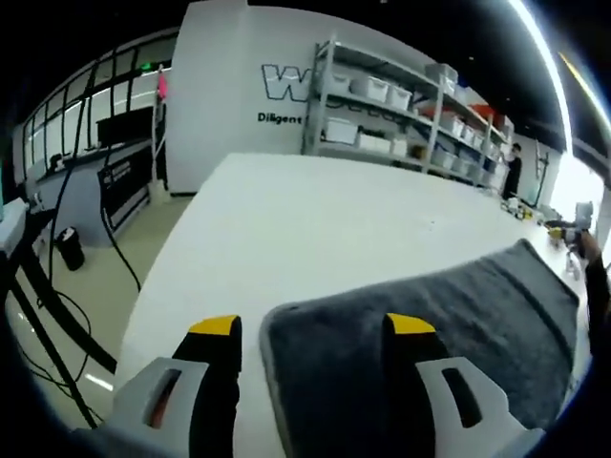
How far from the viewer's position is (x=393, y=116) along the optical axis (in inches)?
94.22

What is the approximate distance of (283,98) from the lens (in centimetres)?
200.5

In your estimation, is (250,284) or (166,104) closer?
(250,284)

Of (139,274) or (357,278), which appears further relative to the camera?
(139,274)

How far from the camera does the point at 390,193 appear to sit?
515 mm

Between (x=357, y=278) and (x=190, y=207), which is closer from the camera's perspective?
(x=357, y=278)

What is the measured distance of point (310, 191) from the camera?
432mm

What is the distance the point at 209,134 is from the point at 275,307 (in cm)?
240.9

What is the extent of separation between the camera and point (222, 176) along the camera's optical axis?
1.535ft

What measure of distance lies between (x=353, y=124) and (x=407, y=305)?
2.249 m

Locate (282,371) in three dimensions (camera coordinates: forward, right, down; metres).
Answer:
(0.109, -0.018, 0.095)

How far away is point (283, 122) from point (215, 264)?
235.8 centimetres

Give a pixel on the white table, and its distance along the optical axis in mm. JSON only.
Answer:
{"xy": [286, 219], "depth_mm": 303}

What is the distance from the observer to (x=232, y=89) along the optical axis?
1.771 metres

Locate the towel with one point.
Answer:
[477, 329]

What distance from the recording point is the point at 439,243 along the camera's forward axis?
0.299 metres

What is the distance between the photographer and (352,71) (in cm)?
192.6

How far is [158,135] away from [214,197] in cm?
208.4

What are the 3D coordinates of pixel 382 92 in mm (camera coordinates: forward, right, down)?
(1617, 740, -1380)
